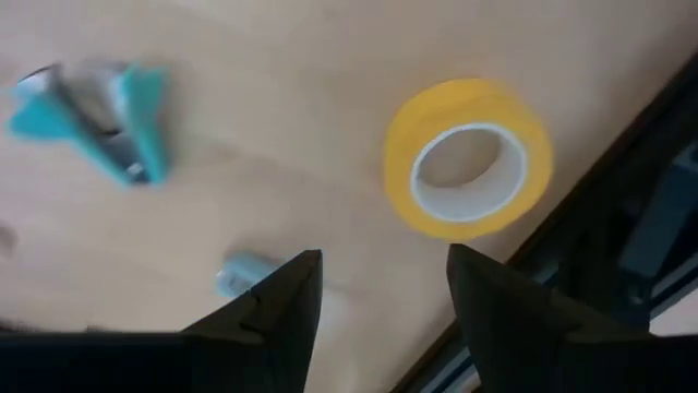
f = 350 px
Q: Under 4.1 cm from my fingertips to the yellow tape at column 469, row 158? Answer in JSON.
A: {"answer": false}
